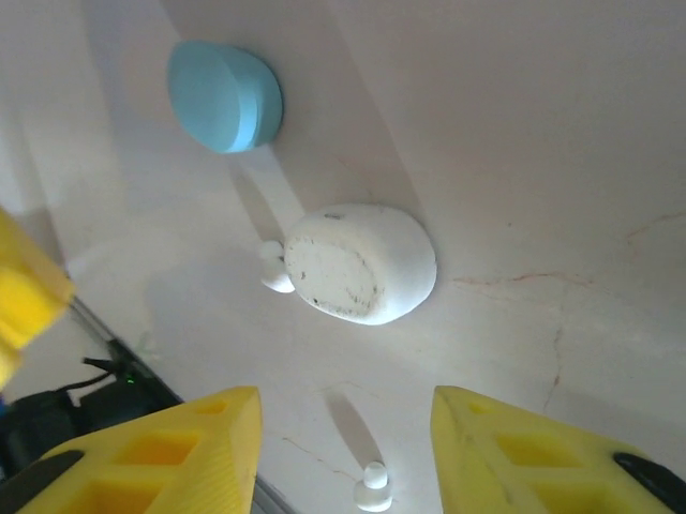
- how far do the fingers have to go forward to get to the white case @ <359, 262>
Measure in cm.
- 4.9 cm
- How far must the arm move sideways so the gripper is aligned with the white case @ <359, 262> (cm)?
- 0.4 cm to the right
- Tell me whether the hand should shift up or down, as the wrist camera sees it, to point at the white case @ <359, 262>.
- up
